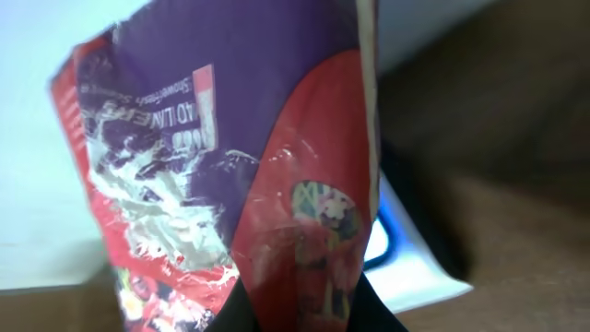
The point at (x=485, y=278) appears at a camera distance of 167 millimeters.
Of the point at (x=523, y=282) and the point at (x=467, y=173), the camera is closer to the point at (x=523, y=282).
From where the picture was taken, the point at (x=560, y=83) is about 162 millimeters away.
The vector from the point at (x=474, y=235) to the point at (x=21, y=156) has a length of 320 millimeters.
Of the point at (x=53, y=37) and the point at (x=21, y=156), the more distant from the viewpoint is the point at (x=21, y=156).
The depth of the point at (x=474, y=235) is 175 millimeters.
